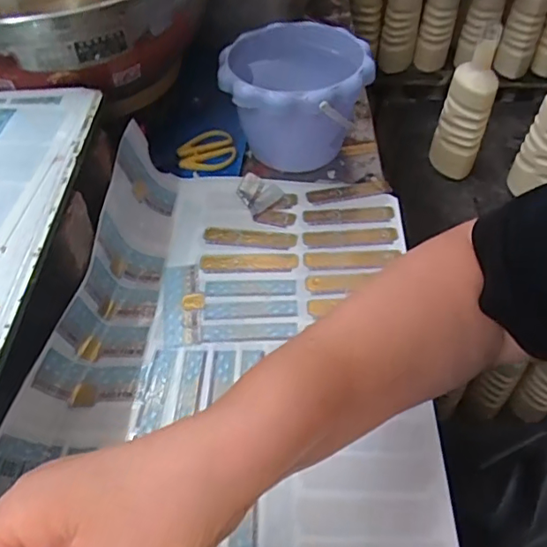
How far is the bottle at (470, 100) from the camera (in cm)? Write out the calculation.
Edge pixels: (495, 22), (445, 176)
True size ≈ 28.2 cm
Apparent size = sqrt((495 - 445)^2 + (176 - 22)^2) = 162 px
Focal length ≈ 550 px
Distance from the camera = focal length * true size / apparent size = 550 * 28.2 / 162 = 95.7 cm
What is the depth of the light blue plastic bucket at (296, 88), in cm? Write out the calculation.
Edge pixels: (217, 77), (375, 77)
True size ≈ 17.0 cm
Apparent size = 375 - 217 = 158 px
Distance from the camera = focal length * true size / apparent size = 550 * 17.0 / 158 = 59.2 cm
